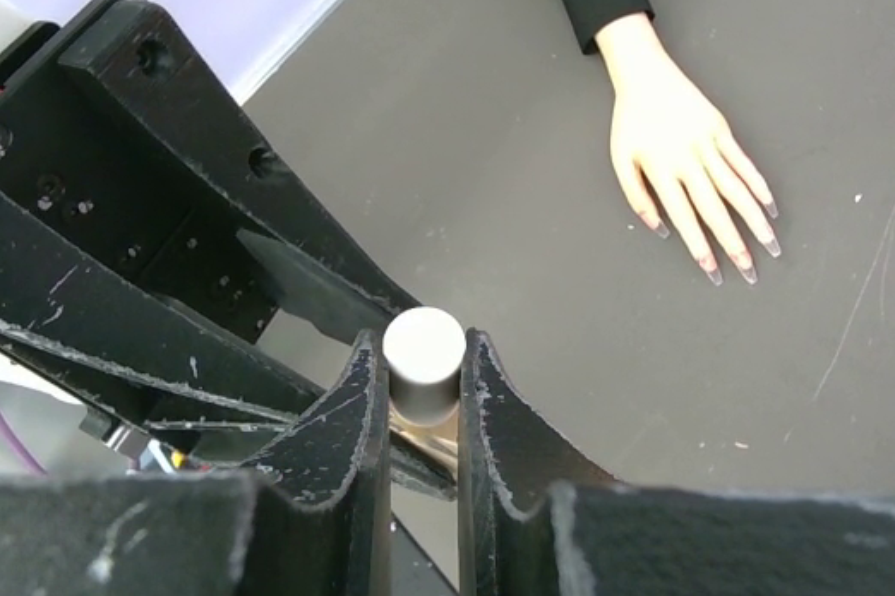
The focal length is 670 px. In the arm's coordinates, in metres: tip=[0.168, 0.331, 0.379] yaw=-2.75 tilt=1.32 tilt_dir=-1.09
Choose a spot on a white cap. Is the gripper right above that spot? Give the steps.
White cap: at (424, 339)
Where the gripper would land: (601, 493)
Gap right in the image ≈ 0.006 m, ignoring height (the point only appears left of the landing spot because of the viewpoint)
Gap up in the image ≈ -0.007 m, ignoring height (the point only appears above the landing spot because of the viewpoint)
Image right, in the arm's axes = (cos(yaw), sin(yaw)) = (cos(-2.75), sin(-2.75)) = (-0.924, -0.382)
Image up, in the arm's axes = (-sin(yaw), cos(yaw)) = (0.382, -0.924)
Move = gap right × image right + gap up × image up = 0.006 × (-0.924, -0.382) + (-0.007) × (0.382, -0.924) = (-0.008, 0.004) m
New position = tip + move = (0.168, 0.331) + (-0.008, 0.004) = (0.160, 0.335) m
Distance to move = √((-0.008)² + 0.004²) = 0.009 m
Lined up (within 0.02 m)? 0.009 < 0.02, so yes
